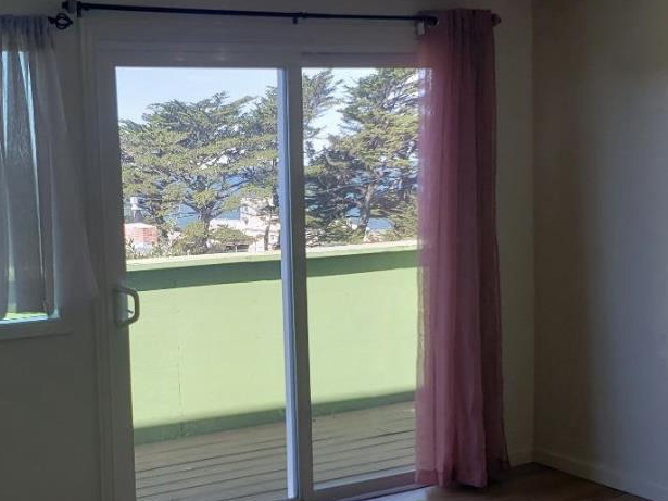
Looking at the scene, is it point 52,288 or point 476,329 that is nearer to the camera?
point 52,288

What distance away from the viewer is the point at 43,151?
3.38 m

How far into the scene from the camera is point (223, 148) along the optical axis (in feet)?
12.9

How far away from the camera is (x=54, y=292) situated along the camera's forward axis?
3447 mm

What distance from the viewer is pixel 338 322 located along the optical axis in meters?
4.31

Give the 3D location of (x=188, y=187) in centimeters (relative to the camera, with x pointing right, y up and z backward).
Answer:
(-60, 26, -385)

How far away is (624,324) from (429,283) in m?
0.86

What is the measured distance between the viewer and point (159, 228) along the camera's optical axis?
3.80 metres

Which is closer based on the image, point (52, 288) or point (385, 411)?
point (52, 288)

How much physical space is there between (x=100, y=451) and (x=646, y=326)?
2373 millimetres

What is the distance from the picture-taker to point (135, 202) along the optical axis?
12.3ft

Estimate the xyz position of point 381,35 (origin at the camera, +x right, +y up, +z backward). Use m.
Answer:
(0.20, 0.94, -4.25)

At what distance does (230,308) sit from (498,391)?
4.53 ft

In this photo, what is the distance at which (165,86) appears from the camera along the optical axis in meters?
3.78

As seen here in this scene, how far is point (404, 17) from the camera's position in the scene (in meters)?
4.29

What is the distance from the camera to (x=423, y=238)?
4347 millimetres

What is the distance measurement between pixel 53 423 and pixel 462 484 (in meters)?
1.95

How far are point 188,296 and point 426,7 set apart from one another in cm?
168

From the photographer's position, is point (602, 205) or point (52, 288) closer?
point (52, 288)

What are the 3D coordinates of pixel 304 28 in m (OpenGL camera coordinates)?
(-0.13, 0.93, -4.05)

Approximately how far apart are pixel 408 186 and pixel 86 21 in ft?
5.43
